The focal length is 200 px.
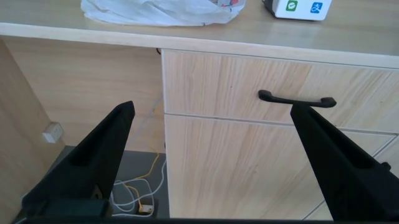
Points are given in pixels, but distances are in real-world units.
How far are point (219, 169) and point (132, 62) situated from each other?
2.131 ft

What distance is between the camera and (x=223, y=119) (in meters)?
0.420

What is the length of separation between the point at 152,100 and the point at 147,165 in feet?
1.490

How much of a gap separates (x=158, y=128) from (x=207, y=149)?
770 mm

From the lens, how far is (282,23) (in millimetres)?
356

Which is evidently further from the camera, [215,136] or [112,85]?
[112,85]

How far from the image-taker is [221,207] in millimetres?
687

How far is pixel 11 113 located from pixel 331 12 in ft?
4.215

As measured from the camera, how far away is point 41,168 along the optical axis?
1.177 metres

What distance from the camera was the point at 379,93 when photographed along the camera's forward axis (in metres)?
0.349

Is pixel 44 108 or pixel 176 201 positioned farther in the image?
pixel 44 108

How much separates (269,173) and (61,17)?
0.550 metres

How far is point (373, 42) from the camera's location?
12.89 inches

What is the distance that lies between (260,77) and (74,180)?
0.324 m

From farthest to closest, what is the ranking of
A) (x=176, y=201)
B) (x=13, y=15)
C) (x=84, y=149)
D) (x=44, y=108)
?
(x=44, y=108) → (x=176, y=201) → (x=13, y=15) → (x=84, y=149)

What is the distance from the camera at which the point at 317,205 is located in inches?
23.86

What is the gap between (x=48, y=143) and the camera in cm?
120.1

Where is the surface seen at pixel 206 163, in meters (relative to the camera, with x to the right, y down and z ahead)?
(0.017, 0.119, 0.526)

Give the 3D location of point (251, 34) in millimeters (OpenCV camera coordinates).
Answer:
(83, -130, 325)

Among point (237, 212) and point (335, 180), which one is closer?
point (335, 180)

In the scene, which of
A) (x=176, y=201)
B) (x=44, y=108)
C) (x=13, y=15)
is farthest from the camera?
(x=44, y=108)

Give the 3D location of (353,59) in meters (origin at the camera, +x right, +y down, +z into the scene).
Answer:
(0.233, -0.087, 0.312)

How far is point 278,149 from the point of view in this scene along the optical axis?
1.529ft
